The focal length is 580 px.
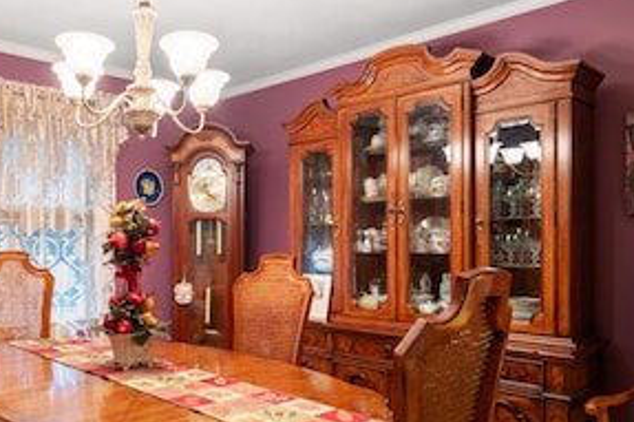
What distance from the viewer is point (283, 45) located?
3.69 m

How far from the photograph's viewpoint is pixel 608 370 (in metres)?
2.98

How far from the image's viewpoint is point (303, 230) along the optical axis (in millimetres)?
3572

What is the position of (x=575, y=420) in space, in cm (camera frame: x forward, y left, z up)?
(264, -102, -89)

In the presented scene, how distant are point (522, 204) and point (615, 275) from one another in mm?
527

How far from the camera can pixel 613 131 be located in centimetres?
306

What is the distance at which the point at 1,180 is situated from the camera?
124 inches

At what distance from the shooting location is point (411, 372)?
0.96m

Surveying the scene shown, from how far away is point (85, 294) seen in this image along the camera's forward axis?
3.52 meters

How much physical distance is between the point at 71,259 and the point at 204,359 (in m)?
1.80

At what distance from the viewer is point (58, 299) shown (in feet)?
11.1

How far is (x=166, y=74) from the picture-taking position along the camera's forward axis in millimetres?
4014

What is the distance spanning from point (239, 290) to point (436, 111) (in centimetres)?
131

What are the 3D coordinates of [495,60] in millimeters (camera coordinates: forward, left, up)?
(3013, -751, 658)

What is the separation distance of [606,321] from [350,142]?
1472mm

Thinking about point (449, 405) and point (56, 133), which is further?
point (56, 133)

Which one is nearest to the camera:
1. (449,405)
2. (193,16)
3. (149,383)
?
(449,405)

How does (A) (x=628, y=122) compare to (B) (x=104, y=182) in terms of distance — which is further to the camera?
(B) (x=104, y=182)

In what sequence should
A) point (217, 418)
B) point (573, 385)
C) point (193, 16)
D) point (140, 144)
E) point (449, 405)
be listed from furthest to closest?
point (140, 144), point (193, 16), point (573, 385), point (217, 418), point (449, 405)

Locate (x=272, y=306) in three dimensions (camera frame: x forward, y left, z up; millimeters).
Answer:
(2497, 208, -414)

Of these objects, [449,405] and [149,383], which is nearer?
[449,405]

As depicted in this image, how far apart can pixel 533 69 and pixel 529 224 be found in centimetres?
66

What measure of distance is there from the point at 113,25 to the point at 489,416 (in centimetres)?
281
